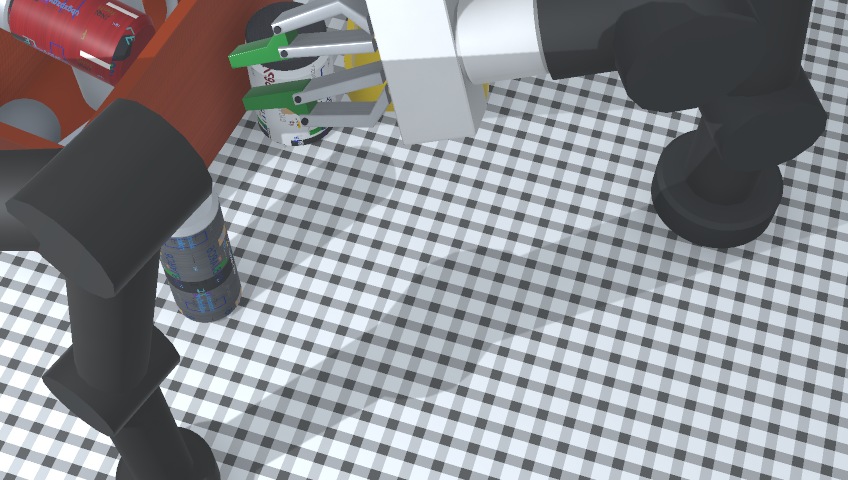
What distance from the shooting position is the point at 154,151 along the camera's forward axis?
1.393 ft

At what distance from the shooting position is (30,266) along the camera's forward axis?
3.028 ft

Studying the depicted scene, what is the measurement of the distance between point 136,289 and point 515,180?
53.0cm

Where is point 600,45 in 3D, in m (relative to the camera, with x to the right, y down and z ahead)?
(0.097, -0.107, 0.624)

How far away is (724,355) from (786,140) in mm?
175

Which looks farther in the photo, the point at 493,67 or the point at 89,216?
the point at 493,67

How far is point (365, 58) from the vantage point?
1041mm

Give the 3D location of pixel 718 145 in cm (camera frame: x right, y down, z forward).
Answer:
(21.6, -6.9, 82.9)

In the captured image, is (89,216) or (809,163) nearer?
(89,216)

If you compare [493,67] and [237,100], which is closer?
[493,67]

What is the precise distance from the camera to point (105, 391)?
2.052 ft

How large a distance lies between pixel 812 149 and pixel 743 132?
21.6 centimetres

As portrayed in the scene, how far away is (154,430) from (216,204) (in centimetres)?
17.5

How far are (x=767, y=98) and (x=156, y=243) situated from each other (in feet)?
1.67

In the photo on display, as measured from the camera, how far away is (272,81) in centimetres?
91.3

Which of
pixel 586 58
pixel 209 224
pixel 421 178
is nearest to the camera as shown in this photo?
pixel 586 58

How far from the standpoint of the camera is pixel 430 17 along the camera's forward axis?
0.64m

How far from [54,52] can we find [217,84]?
0.432 feet

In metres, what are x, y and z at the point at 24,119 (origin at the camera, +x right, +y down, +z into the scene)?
(-0.329, -0.099, 0.931)

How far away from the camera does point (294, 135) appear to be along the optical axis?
0.97 meters

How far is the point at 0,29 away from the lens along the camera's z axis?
950 mm

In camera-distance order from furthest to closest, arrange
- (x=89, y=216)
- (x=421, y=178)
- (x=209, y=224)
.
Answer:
(x=421, y=178) > (x=209, y=224) > (x=89, y=216)

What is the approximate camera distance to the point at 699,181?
0.91 m
